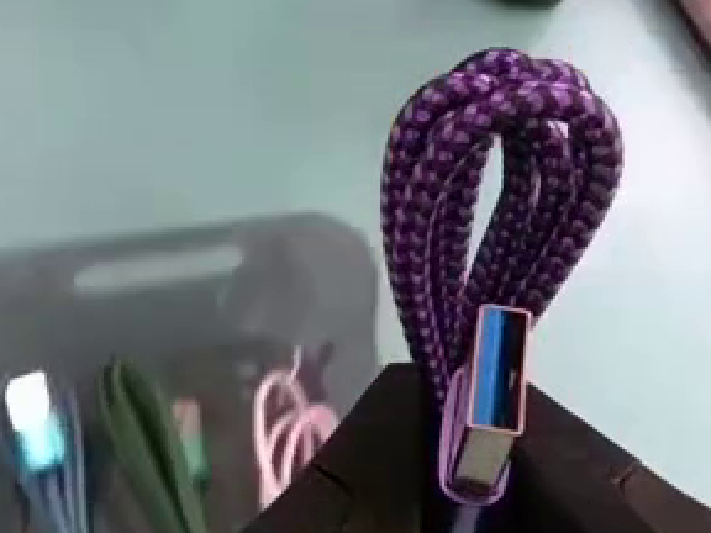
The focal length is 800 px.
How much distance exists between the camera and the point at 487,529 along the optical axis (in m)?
0.09

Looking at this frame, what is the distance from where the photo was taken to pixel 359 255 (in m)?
0.27

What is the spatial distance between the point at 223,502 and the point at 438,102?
0.803 feet

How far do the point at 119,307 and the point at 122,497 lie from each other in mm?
74

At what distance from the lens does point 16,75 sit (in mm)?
372

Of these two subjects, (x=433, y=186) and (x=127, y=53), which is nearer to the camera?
(x=433, y=186)

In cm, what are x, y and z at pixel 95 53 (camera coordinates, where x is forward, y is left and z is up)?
(38.8, 12.4, 10.2)

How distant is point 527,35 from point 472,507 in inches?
16.66

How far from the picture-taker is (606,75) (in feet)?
1.51

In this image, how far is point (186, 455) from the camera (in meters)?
0.30

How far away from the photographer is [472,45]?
449 mm

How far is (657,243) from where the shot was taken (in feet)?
1.33

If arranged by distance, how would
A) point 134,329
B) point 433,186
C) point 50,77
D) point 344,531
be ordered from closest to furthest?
1. point 344,531
2. point 433,186
3. point 134,329
4. point 50,77

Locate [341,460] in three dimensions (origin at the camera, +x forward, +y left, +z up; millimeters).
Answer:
(76, 1, -18)

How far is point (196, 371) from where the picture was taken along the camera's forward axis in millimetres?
316

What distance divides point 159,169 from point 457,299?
301 mm

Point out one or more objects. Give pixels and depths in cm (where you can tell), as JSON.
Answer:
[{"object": "teal cable", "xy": [38, 437]}, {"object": "blue-tongued connector", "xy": [492, 381], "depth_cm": 7.6}]

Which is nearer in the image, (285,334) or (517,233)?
(517,233)
